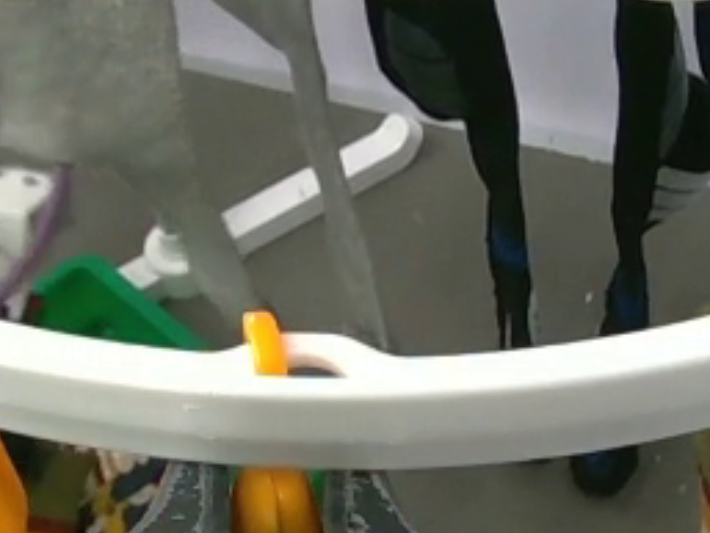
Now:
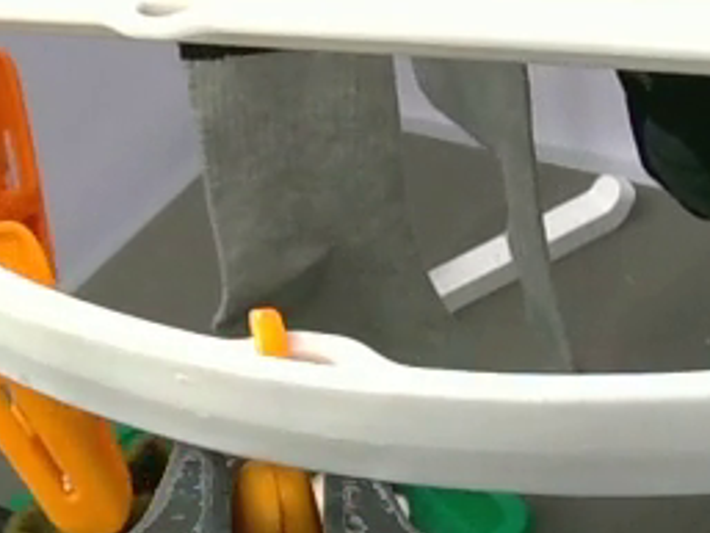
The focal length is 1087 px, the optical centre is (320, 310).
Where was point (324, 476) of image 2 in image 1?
moved
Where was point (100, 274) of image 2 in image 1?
out of view
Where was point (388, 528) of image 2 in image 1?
on the gripper
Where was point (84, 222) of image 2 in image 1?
out of view
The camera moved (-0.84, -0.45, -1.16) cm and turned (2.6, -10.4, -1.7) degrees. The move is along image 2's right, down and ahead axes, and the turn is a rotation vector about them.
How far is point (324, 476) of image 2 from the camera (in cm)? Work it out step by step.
Same point in image 1: it moved, so can't triangulate
Estimated depth ≈ 12.2 cm
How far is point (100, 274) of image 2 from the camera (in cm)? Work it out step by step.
Same point in image 1: out of view, so can't triangulate
Estimated depth ≈ 93.5 cm
